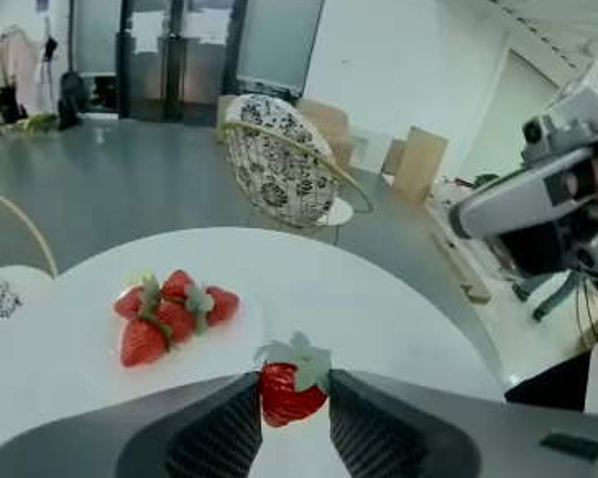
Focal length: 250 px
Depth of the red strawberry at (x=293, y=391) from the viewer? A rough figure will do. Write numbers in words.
ten centimetres
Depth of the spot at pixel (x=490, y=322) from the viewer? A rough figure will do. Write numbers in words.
one hundred sixty-seven centimetres
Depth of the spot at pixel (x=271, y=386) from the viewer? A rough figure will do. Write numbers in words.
ten centimetres
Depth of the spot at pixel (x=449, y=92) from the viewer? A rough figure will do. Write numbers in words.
two hundred seventy-three centimetres
